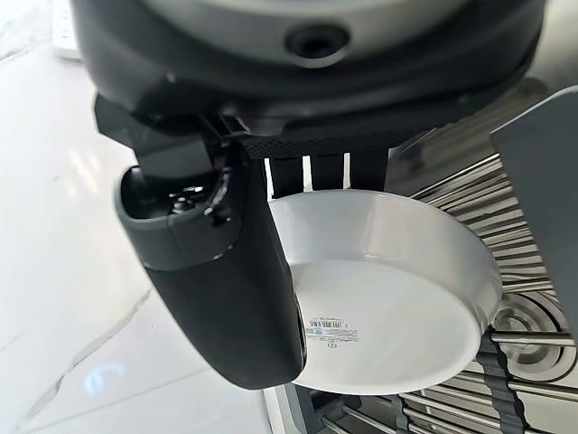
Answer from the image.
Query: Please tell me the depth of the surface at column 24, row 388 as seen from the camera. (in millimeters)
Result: ~350 mm.
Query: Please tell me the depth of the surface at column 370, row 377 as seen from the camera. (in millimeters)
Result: ~153 mm.
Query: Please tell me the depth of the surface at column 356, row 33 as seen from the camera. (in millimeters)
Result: ~42 mm.
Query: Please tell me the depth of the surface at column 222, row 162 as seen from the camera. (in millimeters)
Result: ~62 mm.
